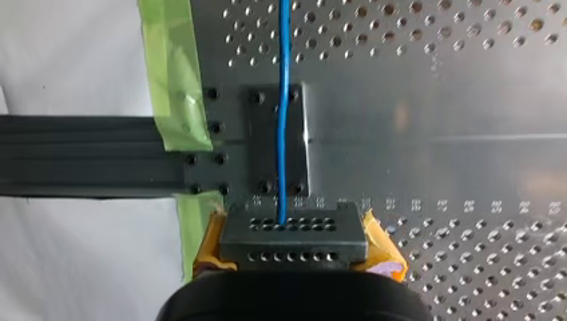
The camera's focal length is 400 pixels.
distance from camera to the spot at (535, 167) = 30.3 centimetres
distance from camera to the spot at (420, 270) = 34.7 centimetres
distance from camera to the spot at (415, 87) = 31.2 centimetres
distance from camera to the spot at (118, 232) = 42.5 centimetres
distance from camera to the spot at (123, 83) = 37.6 centimetres
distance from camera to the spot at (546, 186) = 30.4 centimetres
